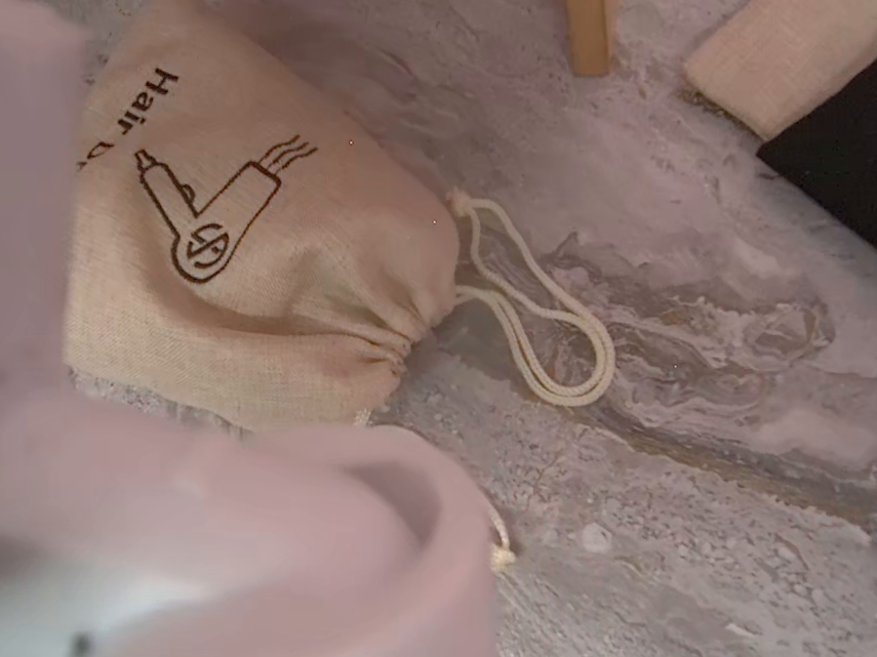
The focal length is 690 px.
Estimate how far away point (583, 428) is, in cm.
27.0
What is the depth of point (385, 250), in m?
0.261
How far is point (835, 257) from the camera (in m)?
0.251
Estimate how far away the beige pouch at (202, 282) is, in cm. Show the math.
Real span ~ 13.8 cm
Opposite edges: (124, 382), (340, 109)
Span in the image = sqrt((340 - 124)**2 + (382 - 109)**2) = 348 px
Depth = focal length * real span / span in the image = 690 * 13.8 / 348 = 27.4 cm
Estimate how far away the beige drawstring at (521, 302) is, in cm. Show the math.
Real span ~ 8.4 cm
Opposite edges: (469, 241), (600, 396)
Span in the image = sqrt((600 - 469)**2 + (396 - 241)**2) = 203 px
Depth = focal length * real span / span in the image = 690 * 8.4 / 203 = 28.6 cm
